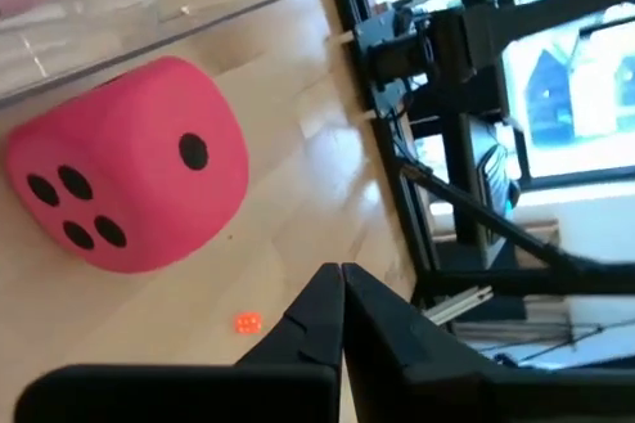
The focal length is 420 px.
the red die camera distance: 17.3 centimeters.
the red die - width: 11.3 centimeters.
